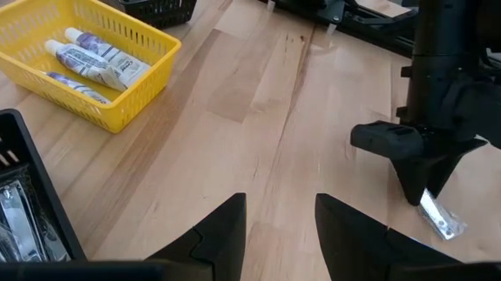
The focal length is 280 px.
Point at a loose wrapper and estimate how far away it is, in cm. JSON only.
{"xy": [436, 217], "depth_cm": 30.3}
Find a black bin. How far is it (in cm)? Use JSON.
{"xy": [28, 174], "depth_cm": 23.3}
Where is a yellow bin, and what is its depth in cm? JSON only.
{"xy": [141, 83], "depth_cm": 24.9}
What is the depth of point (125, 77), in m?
0.305
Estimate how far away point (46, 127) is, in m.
0.266
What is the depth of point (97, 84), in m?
0.299
